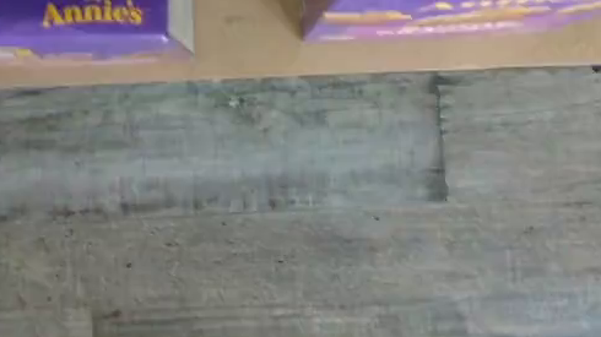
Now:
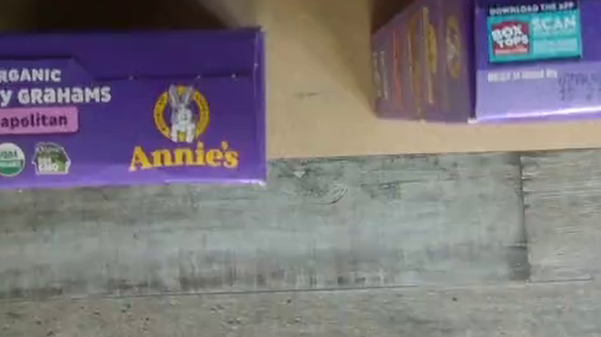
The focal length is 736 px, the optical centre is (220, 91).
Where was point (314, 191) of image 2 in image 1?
[248, 120]
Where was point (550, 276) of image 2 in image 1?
[466, 197]
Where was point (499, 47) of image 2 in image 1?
out of view
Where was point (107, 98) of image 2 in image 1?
out of view
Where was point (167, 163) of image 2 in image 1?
[78, 19]
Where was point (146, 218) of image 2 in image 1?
[88, 148]
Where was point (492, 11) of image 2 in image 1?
out of view
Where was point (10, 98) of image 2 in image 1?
out of view
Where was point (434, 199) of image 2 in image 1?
[360, 126]
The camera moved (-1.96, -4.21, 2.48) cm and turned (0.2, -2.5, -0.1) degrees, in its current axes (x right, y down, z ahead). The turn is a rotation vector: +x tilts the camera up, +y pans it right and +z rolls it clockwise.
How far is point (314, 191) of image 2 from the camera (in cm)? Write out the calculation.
Same point in image 1: (248, 120)
Lens distortion: small
Without the rotation = (248, 120) rotated by (-0.2, 2.5, 0.1) degrees = (280, 123)
Parallax in y = 123 − 191 = -68 px
Pixels from centre = 123 − 91 = 32 px
Depth = (focal length × move down − pixels from centre × move ahead) ÷ parallax = (736 × (-4.21) − 32 × 2.48) ÷ (-68) = (-3098.56 − 79.36) ÷ (-68) = -3177.92 ÷ (-68) = 46.7 cm
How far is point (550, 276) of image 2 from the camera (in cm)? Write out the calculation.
Same point in image 1: (466, 197)
Lens distortion: small
Without the rotation = (466, 197) rotated by (-0.2, 2.5, 0.1) degrees = (502, 202)
Parallax in y = 202 − 276 = -74 px
Pixels from centre = 202 − 91 = 111 px
Depth = (focal length × move down − pixels from centre × move ahead) ÷ parallax = (736 × (-4.21) − 111 × 2.48) ÷ (-74) = (-3098.56 − 275.28) ÷ (-74) = -3373.84 ÷ (-74) = 45.6 cm
